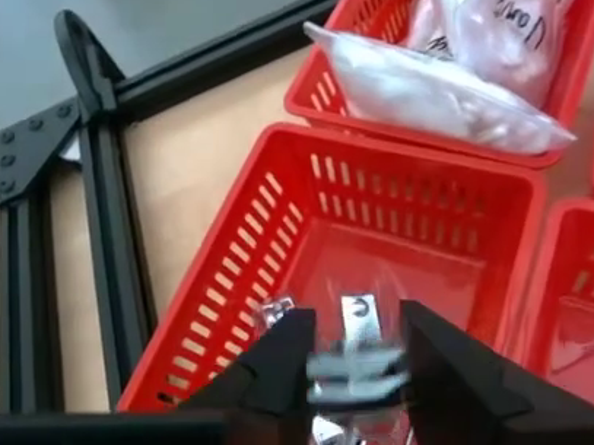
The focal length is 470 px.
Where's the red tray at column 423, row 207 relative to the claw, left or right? Confirmed: right.
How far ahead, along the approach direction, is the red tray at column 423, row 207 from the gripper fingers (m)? Estimated 0.093 m.
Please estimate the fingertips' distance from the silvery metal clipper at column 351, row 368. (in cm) About 1.9 cm from the silvery metal clipper at column 351, row 368.
